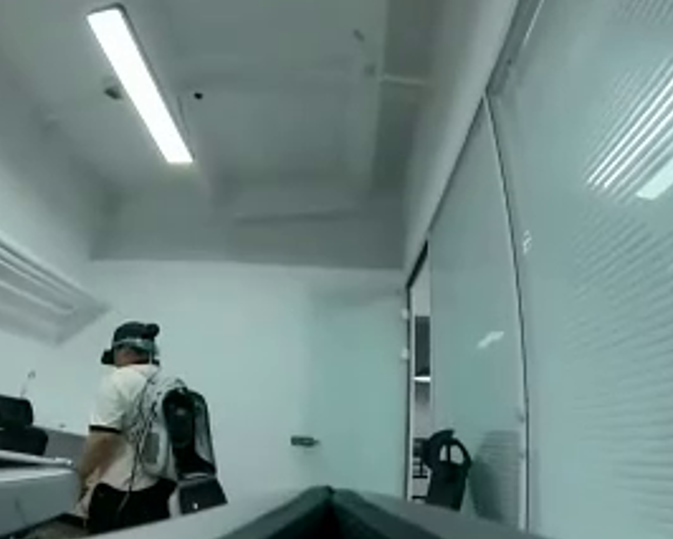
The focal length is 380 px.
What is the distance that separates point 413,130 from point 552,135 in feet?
7.522

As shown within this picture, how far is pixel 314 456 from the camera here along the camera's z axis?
2.709m

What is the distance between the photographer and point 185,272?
11.247 ft

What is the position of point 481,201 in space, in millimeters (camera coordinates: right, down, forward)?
(584, -284, 1485)

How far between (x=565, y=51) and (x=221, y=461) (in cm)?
316.2

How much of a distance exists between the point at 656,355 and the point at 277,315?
2908 millimetres

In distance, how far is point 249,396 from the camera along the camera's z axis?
2927mm

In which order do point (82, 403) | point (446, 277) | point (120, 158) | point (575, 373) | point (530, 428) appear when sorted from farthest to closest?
point (120, 158), point (82, 403), point (446, 277), point (530, 428), point (575, 373)

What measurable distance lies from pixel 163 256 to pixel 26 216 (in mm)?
1269

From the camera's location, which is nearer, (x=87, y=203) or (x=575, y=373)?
(x=575, y=373)

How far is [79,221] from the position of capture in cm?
342.3

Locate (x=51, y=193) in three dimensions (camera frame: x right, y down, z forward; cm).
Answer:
(-255.7, -73.1, 302.2)

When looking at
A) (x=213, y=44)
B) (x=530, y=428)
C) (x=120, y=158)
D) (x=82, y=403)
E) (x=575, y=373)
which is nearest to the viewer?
(x=575, y=373)

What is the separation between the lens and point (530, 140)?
108.1cm

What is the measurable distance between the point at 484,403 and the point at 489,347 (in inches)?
8.28

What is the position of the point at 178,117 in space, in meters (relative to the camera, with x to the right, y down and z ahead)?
(-0.994, -0.970, 2.280)

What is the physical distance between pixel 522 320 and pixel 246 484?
8.200ft

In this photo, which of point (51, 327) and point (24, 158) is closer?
point (24, 158)

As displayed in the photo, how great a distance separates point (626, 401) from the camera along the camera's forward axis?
1.925ft

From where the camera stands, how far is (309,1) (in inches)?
84.94

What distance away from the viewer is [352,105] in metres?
2.813

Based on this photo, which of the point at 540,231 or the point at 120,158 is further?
the point at 120,158

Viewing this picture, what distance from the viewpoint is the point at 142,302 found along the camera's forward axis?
3.313 metres
